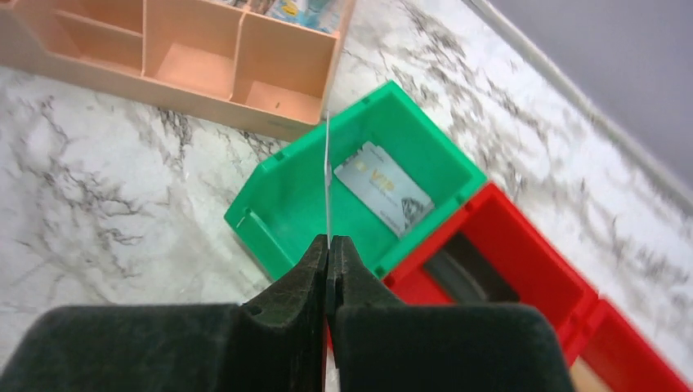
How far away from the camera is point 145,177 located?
322 mm

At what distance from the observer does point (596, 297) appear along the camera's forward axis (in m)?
0.27

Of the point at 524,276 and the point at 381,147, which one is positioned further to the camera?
the point at 381,147

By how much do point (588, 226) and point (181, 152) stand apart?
0.43 meters

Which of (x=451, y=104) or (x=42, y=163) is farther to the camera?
(x=451, y=104)

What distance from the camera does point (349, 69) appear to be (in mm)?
407

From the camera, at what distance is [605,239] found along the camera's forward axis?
1.251 ft

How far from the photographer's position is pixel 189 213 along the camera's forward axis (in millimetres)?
317

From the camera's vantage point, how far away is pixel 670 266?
1.258 feet

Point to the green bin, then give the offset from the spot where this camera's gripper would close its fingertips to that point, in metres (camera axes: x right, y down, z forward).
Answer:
[270,204], offset (-0.062, -0.013, 0.163)

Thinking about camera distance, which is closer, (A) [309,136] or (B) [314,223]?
(A) [309,136]

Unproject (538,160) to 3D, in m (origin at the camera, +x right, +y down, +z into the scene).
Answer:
(0.217, -0.044, 0.405)

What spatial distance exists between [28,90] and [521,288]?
50.0 cm

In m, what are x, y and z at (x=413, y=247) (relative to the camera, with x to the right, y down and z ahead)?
(0.047, 0.036, 0.257)

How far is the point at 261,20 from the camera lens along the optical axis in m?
0.30

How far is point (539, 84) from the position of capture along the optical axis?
1.479ft

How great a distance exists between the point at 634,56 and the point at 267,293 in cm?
51.1

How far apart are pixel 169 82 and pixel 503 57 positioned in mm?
398
